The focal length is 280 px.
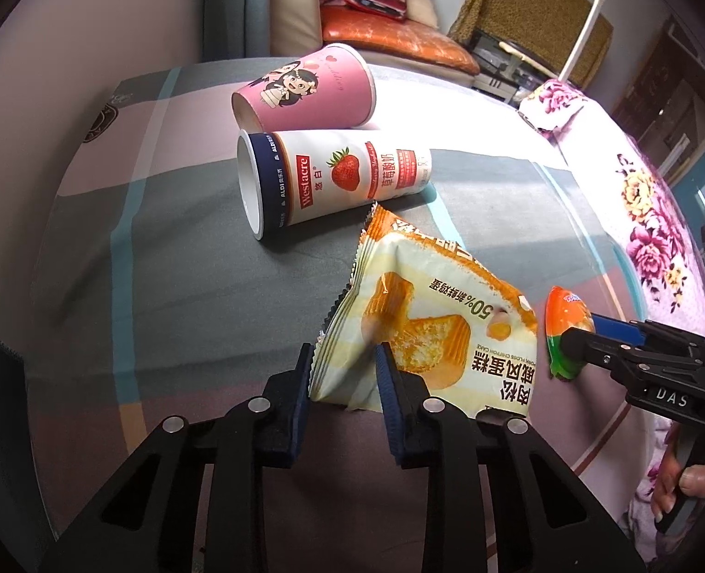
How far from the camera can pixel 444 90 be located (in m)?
0.30

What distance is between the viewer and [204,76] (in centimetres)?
22.4

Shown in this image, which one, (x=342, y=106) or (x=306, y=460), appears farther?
(x=342, y=106)

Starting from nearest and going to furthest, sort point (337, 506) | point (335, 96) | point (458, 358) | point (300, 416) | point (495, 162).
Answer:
point (300, 416) < point (337, 506) < point (458, 358) < point (335, 96) < point (495, 162)

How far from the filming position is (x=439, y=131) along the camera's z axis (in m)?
0.24

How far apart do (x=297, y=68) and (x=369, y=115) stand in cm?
6.6

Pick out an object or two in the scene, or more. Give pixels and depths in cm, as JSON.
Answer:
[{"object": "pink paper cup", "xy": [305, 89], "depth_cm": 14.4}, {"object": "strawberry yogurt cup", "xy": [333, 181], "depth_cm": 12.9}, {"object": "checked tablecloth", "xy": [167, 278], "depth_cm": 13.0}, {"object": "cake wrapper", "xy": [434, 324], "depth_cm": 13.5}]

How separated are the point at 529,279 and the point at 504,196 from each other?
0.09 m

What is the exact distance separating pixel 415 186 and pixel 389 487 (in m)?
0.17

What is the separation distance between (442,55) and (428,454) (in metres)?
1.15

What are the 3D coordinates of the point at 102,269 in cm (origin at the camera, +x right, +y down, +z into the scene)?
(-14.8, -0.9, 11.9)

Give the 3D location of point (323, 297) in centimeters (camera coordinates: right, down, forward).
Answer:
(-1.5, 0.6, 14.6)

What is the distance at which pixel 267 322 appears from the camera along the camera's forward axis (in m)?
0.13

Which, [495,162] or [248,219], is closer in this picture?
[248,219]

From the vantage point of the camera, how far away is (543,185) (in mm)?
255

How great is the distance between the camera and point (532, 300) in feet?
0.59

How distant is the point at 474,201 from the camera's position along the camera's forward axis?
20.8cm

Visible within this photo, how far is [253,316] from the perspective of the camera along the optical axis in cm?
13.3
